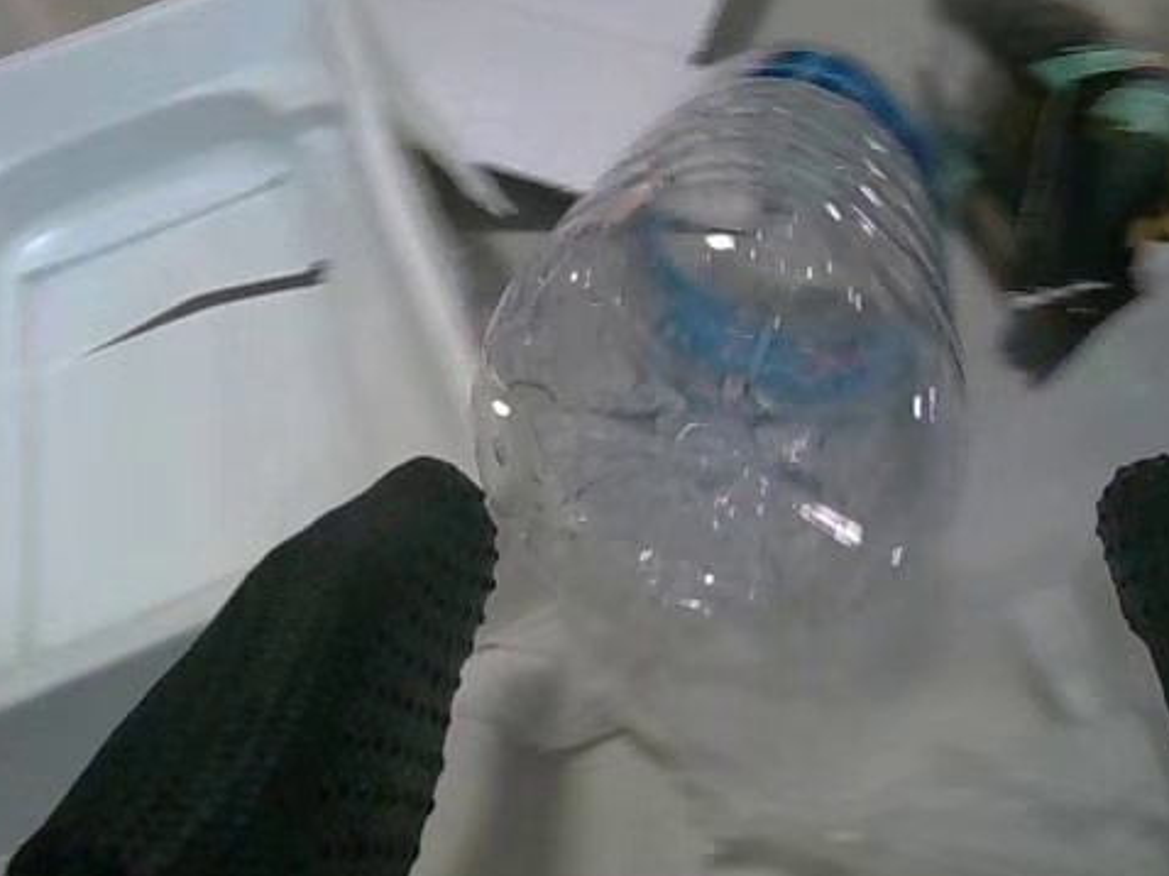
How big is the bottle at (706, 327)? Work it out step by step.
True size ≈ 6.7 cm
Edges: (672, 113), (754, 620)
Size in the image = √((754 - 672)² + (620 - 113)²) = 514 px
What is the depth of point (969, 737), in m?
0.104
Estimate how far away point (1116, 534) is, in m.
0.096
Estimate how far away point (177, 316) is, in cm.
18.6
